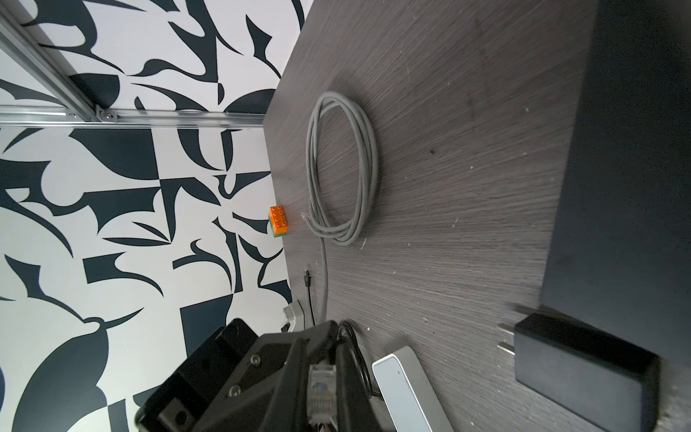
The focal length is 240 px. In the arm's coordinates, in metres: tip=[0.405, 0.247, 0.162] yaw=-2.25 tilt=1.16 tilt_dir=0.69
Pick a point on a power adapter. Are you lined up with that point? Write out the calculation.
Power adapter: pixel (584, 368)
Going straight down, the gripper lands at: (535, 276)
Error right in the image ~ 0.037 m
Error up in the image ~ -0.022 m
Image right, in the arm's axes = (cos(yaw), sin(yaw)) = (cos(-2.25), sin(-2.25)) = (-0.628, -0.778)
Image up, in the arm's axes = (-sin(yaw), cos(yaw)) = (0.778, -0.628)
Move = error right * image right + error up * image up = 0.037 * (-0.628, -0.778) + (-0.022) * (0.778, -0.628) = (-0.040, -0.015) m
Target = tip + move = (0.405, 0.247) + (-0.040, -0.015) = (0.365, 0.232) m
Length of the move = sqrt((-0.040)**2 + (-0.015)**2) = 0.043 m
Lined up (within 0.02 m)? 0.043 >= 0.02, so no
